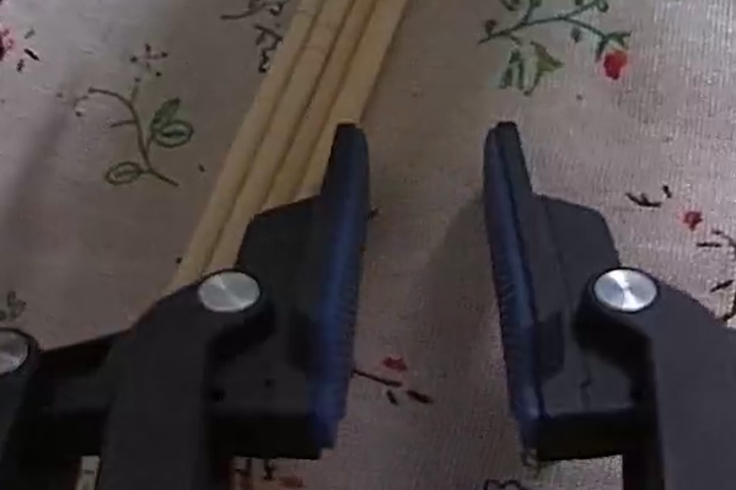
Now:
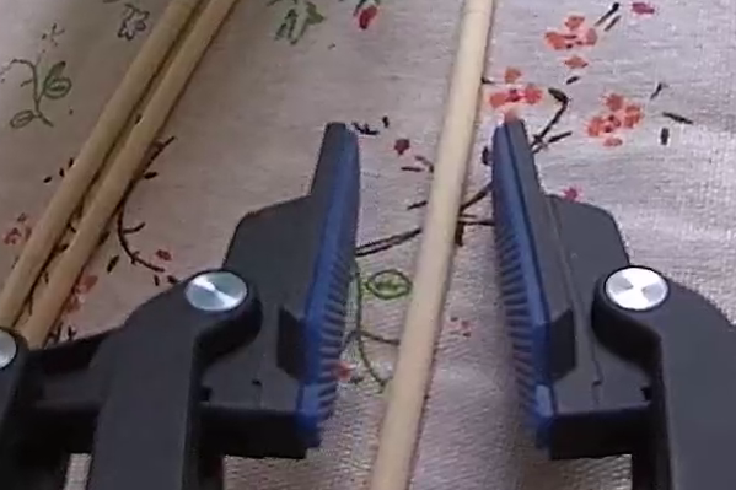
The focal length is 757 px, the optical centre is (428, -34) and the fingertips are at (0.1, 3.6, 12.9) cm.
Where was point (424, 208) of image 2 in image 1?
[729, 287]
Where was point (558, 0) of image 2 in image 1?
out of view
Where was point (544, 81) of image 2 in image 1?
out of view
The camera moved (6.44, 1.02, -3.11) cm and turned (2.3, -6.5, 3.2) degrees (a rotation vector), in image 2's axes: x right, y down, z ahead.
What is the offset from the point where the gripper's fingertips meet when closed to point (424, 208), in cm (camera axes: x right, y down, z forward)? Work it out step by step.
Same point in image 1: (729, 287)
Lens distortion: too large to triangulate
Depth by eye ≈ 12.9 cm
Right of the camera ≈ -0.1 cm
Down from the camera ≈ 4.3 cm
From the fingertips = (right, down, depth) - fingertips = (-0.1, 4.3, 12.9) - (0.1, 3.6, 12.9) = (-0.2, 0.7, 0.0) cm
Would the fingertips close on that exact spot? yes
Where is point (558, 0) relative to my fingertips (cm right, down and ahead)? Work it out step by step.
Same point in image 1: out of view, so can't triangulate
Depth by eye ≈ 14.8 cm
Right of the camera = (x - centre x) * depth / focal length = (558 - 428) * 14.8 / 757 = 2.5 cm
Down from the camera = (y - centre y) * depth / focal length = (0 - (-34)) * 14.8 / 757 = 0.7 cm
From the fingertips = (right, down, depth) - fingertips = (2.5, 0.7, 14.8) - (0.1, 3.6, 12.9) = (2.4, -2.9, 1.9) cm
Would the fingertips close on that exact spot? no
